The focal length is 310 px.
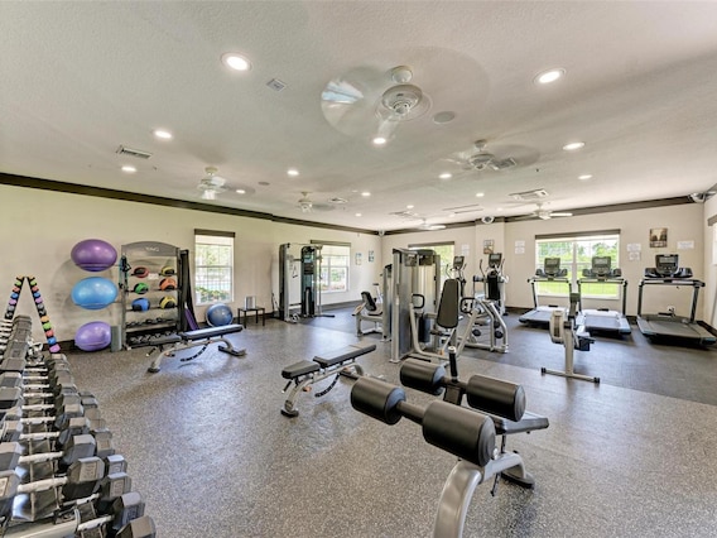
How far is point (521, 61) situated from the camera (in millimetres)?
2086

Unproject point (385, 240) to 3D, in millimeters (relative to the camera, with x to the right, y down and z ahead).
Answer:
(1055, -1093, 12006)

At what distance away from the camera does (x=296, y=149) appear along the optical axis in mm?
3716

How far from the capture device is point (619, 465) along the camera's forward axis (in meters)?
2.11

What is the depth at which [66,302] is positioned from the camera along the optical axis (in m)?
5.26

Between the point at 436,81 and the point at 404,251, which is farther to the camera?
the point at 404,251

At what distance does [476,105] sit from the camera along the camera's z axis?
2.66 metres

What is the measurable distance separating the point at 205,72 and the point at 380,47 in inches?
49.8

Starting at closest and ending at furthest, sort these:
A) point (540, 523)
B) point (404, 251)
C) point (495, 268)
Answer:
point (540, 523) → point (404, 251) → point (495, 268)

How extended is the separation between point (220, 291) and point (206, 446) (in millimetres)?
5442

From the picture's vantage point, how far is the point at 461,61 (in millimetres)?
2097

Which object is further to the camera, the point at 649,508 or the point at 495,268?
the point at 495,268

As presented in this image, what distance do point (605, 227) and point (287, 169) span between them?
7.59 meters

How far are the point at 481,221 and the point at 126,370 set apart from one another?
889 centimetres

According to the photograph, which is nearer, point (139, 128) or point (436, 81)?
point (436, 81)

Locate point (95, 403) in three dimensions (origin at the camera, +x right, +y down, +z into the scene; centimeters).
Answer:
(-139, 71, 168)

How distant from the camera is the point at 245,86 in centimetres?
242

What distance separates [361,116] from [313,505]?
2643mm

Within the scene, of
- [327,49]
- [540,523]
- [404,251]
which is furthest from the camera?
[404,251]

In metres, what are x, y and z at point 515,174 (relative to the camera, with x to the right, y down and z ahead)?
(2.45, -1.46, 4.83)

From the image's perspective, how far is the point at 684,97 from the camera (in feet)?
8.36

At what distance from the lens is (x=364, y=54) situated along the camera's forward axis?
2046 millimetres

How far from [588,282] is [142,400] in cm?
849
